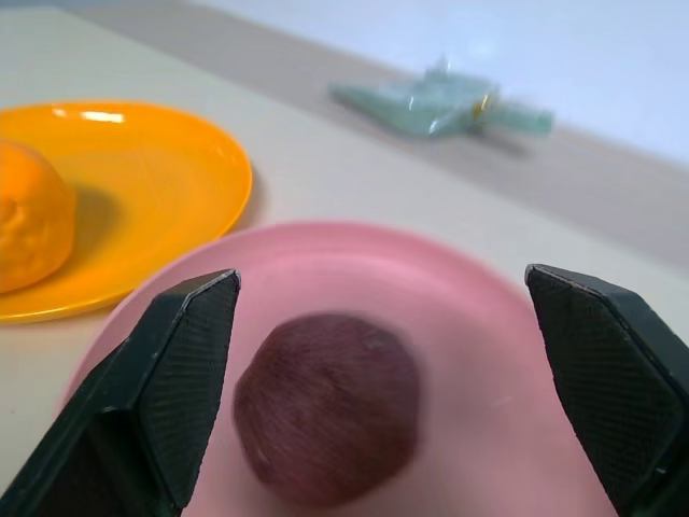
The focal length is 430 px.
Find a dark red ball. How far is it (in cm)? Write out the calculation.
Pixel: (325, 406)
Opposite edges: (234, 410), (419, 410)
Size in the image = 419 - 234 = 185 px
Real size ≈ 6.3 cm
Depth = focal length · real size / size in the image = 430 · 6.3 / 185 = 14.6 cm
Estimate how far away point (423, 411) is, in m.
0.149
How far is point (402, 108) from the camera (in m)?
0.393
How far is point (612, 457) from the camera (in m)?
0.070
